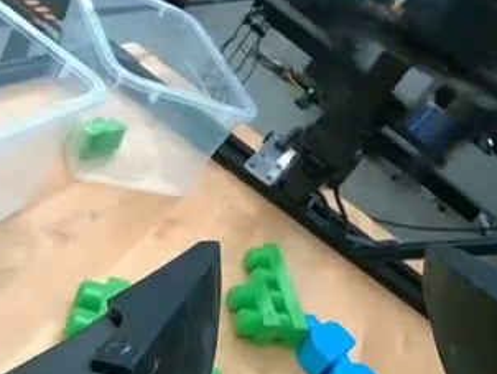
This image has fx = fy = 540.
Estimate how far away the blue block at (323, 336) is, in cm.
61.9
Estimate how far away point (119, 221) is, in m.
0.582
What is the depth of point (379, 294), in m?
0.781
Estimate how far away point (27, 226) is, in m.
0.503
